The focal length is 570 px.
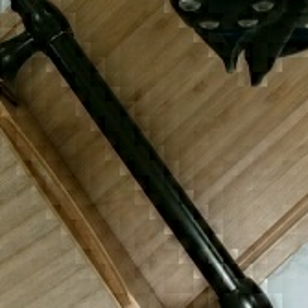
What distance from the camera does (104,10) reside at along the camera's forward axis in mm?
461

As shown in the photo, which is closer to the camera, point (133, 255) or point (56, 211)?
point (56, 211)

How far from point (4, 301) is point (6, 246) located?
0.134 feet

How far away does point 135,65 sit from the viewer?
17.82 inches

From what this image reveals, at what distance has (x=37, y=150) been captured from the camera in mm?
362

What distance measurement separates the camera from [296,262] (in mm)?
438

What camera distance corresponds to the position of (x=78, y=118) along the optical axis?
44.7 centimetres

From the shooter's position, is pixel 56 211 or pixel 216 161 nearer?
pixel 56 211

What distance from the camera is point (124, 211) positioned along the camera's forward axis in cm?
43.5

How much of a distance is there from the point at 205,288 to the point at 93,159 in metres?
0.13

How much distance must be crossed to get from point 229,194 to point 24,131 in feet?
0.54

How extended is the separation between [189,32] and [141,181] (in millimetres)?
147

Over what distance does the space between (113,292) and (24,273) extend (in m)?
0.12

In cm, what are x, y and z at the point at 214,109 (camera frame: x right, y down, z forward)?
(4.7, -3.4, 44.3)

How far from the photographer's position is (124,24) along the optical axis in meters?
0.46

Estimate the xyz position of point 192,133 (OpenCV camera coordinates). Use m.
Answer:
(0.030, -0.016, 0.442)

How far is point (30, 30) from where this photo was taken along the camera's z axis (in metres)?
0.39

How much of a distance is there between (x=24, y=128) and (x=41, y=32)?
69mm

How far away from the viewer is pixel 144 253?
0.43m

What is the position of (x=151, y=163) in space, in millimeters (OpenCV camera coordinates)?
(-1, 6, 366)
